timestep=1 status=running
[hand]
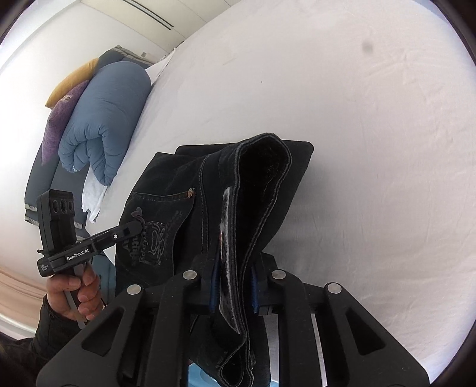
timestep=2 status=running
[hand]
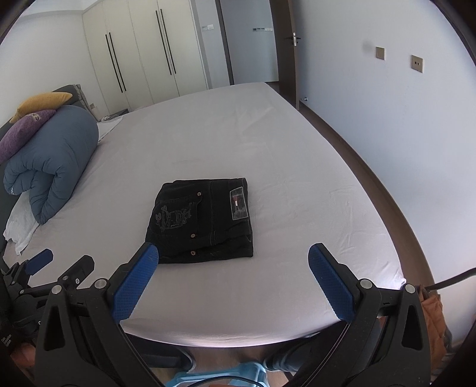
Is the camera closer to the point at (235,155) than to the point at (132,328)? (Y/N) N
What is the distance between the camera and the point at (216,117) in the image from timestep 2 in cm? Its depth is about 97.0cm.
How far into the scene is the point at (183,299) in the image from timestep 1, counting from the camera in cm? I'd say 6.6cm.
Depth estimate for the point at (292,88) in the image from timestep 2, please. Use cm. Approximately 229.4cm.
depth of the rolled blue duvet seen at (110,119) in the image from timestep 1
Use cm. Maybe 70.9cm.
